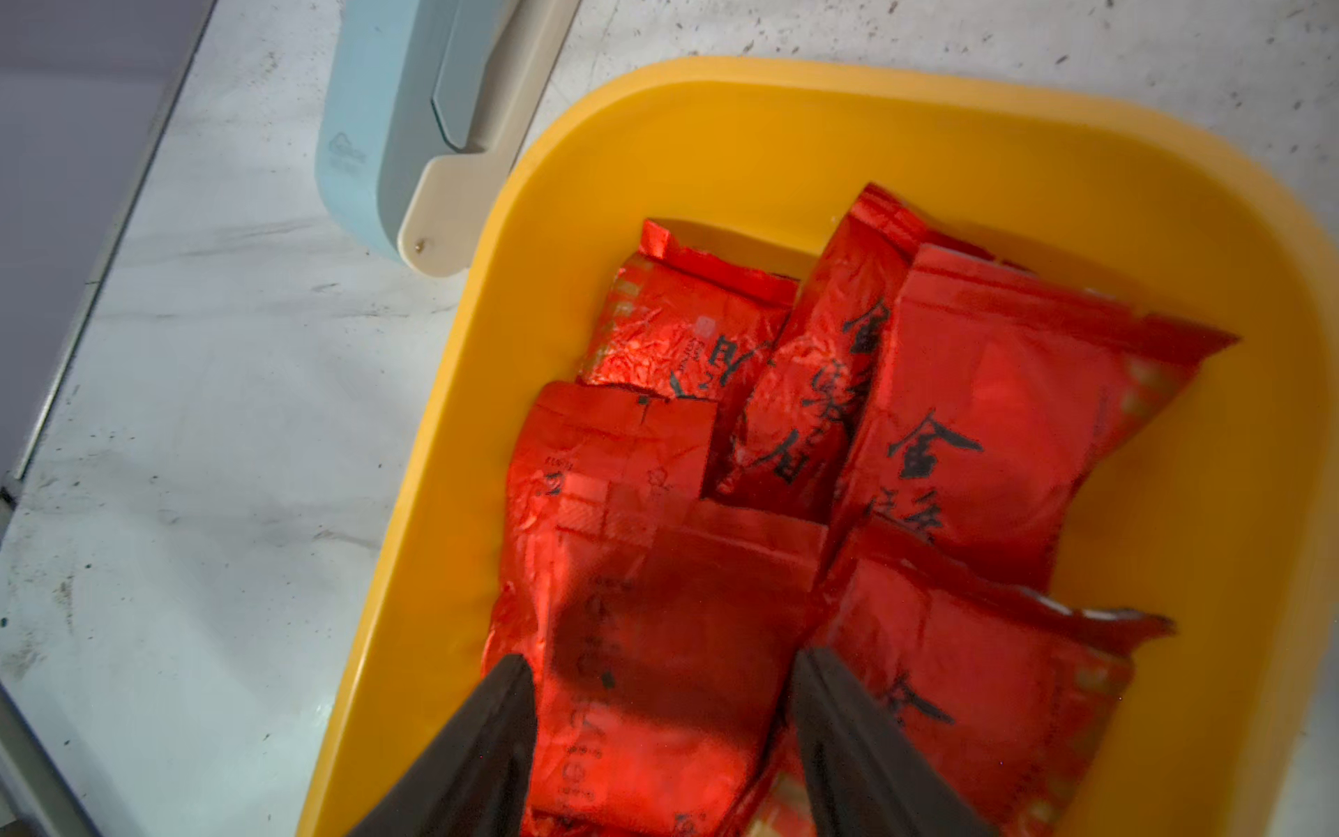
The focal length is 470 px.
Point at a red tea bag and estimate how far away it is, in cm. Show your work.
Position in the image: (685, 335)
Endpoints: (657, 394), (718, 258)
Span in pixels = sqrt((718 - 657)^2 + (394 - 258)^2) = 149 px
Physical span ≈ 4.2 cm
Depth = focal length * physical span / span in pixels = 470 * 4.2 / 149 = 13.2 cm
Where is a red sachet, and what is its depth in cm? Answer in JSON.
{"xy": [1025, 373], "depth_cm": 9.3}
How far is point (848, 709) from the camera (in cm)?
7.4
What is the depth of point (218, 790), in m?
0.214
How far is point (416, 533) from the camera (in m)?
0.116
